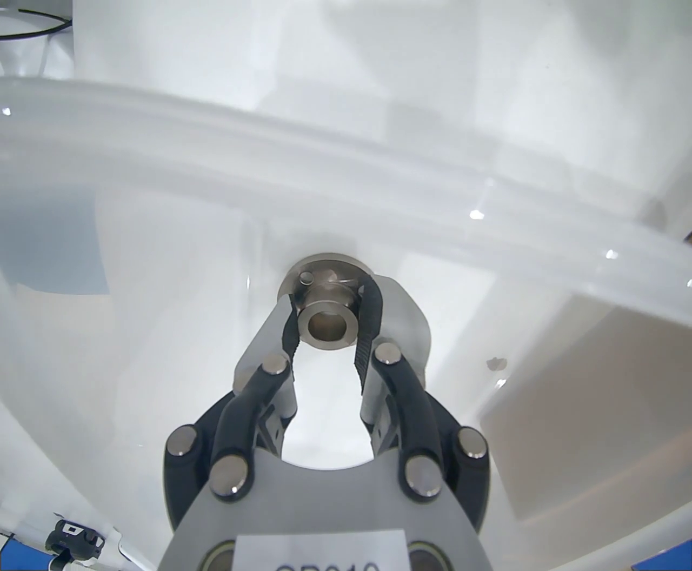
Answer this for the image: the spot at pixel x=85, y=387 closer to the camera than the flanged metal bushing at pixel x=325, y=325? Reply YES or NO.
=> NO
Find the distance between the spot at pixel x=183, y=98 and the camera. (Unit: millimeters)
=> 98 mm
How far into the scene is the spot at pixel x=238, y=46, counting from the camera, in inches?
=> 3.5 in
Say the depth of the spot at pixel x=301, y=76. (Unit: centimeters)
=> 9.3 cm
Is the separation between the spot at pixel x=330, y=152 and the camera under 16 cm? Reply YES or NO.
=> YES
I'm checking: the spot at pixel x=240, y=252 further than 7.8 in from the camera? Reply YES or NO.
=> NO
